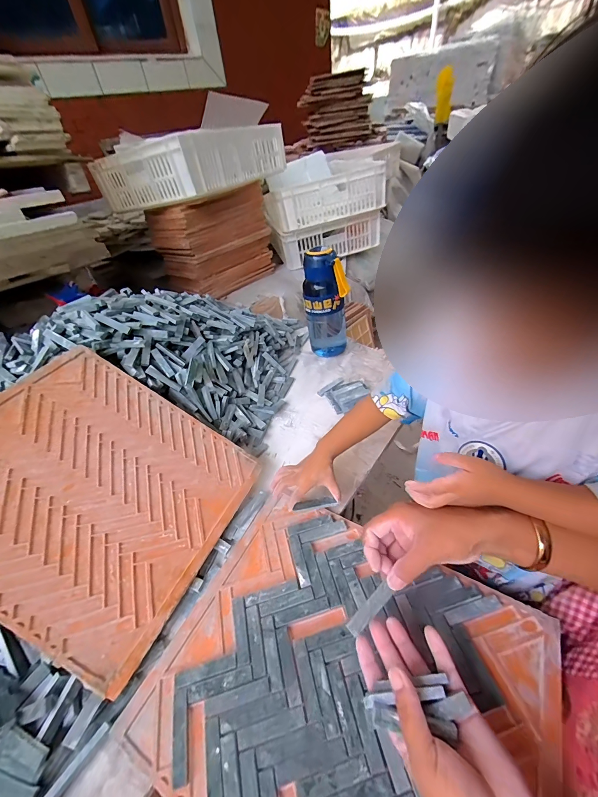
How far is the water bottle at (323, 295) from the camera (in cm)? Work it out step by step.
Edges: (326, 247), (326, 357)
Physical size ≈ 24.9 cm
Size in the image = 357 - 247 = 110 px
Focal length ≈ 310 px
Depth = focal length * physical size / size in the image = 310 * 24.9 / 110 = 70.2 cm
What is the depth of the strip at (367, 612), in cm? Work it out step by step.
Edges: (389, 587), (350, 633)
Physical size ≈ 5.9 cm
Size in the image = sqrt((389 - 350)^2 + (633 - 587)^2) = 60 px
Depth = focal length * physical size / size in the image = 310 * 5.9 / 60 = 30.5 cm
